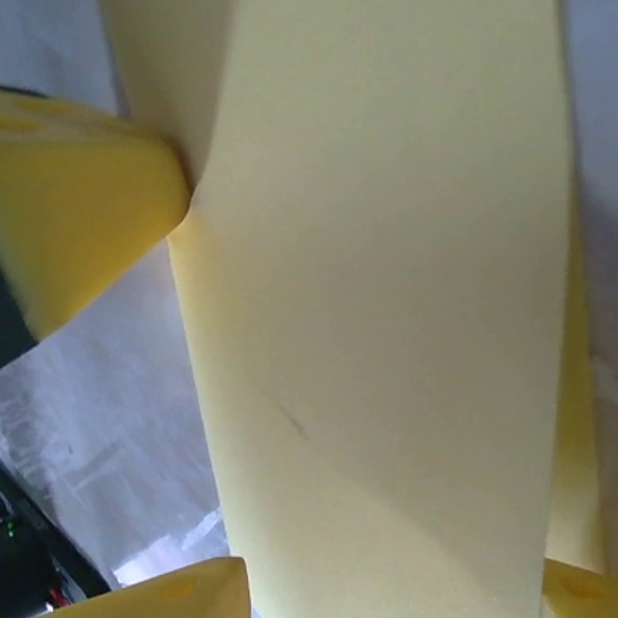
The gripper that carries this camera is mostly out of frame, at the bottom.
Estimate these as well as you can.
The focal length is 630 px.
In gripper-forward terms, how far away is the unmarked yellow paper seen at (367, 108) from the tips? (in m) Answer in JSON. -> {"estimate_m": 0.023}
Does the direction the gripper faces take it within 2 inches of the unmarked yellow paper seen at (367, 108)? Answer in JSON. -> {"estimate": false}
